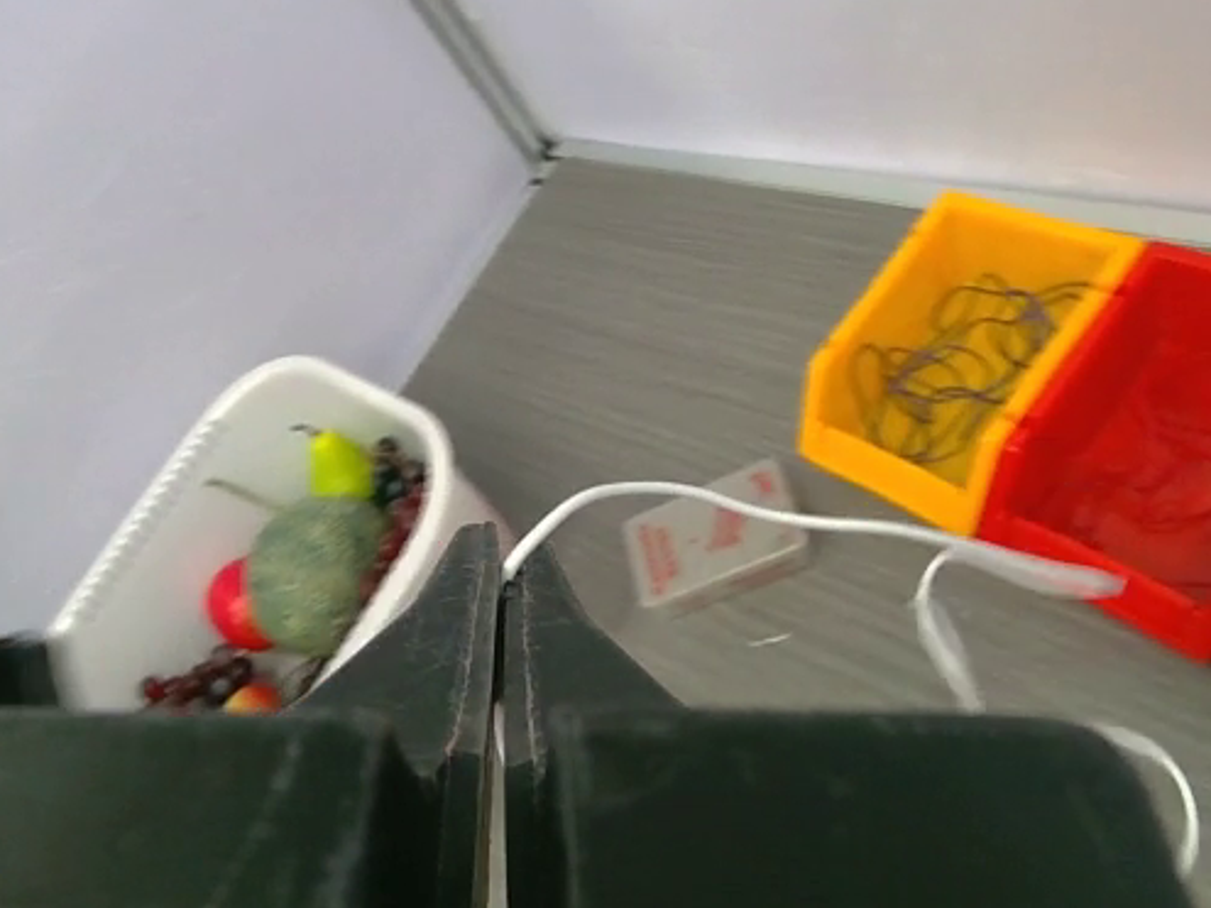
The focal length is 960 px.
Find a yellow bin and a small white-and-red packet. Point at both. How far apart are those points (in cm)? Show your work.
Yellow bin: at (952, 338), depth ≈ 60.8 cm
Small white-and-red packet: at (698, 554), depth ≈ 61.1 cm
Offset across the image ≈ 21.3 cm
Depth offset = 61.1 − 60.8 = 0.3 cm
Total distance = √(offset across the image² + depth offset²) = √(21.3² + 0.3²) = 21.3 cm
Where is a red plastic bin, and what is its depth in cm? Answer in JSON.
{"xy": [1148, 468], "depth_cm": 52.0}
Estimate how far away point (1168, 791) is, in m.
0.449
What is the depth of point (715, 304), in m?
0.740
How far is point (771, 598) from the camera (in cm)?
59.9
